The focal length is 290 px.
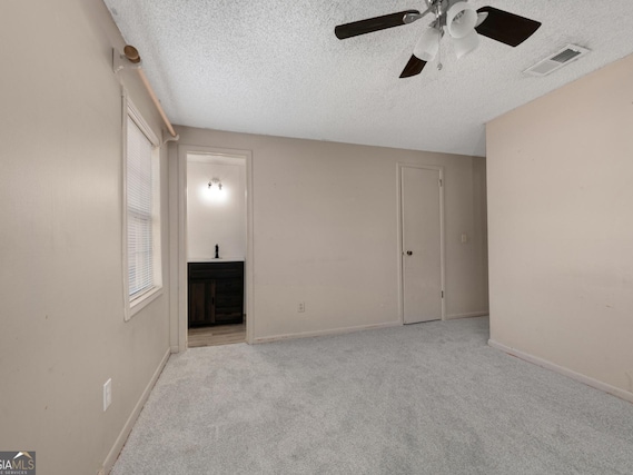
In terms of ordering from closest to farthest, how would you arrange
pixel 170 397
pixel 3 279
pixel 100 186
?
pixel 3 279
pixel 100 186
pixel 170 397

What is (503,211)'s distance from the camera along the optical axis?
2921 millimetres

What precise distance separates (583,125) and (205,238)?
4618mm

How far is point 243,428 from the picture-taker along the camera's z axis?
1.75 metres

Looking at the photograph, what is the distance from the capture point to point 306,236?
11.5 feet

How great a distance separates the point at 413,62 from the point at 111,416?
8.37ft

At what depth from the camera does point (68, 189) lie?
1155 millimetres

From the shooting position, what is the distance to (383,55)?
192 centimetres

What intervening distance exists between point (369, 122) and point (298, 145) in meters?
0.91

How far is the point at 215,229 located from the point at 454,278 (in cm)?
372

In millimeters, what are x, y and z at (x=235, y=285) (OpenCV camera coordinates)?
(-1138, 676, 4052)

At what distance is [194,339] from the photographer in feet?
11.3

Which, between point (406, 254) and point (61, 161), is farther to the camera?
point (406, 254)

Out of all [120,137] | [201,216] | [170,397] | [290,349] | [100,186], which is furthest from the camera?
[201,216]

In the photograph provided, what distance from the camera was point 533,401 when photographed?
2.00 m

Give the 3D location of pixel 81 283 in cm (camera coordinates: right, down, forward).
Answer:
(-101, 20, 125)

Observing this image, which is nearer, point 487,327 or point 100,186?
point 100,186

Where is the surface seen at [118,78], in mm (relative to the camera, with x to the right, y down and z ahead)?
(-1148, -923, 1682)

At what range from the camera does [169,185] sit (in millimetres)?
3059

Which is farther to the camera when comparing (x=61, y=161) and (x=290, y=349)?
(x=290, y=349)

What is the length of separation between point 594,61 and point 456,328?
292cm

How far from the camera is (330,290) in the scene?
3560mm

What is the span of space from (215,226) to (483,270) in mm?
4186
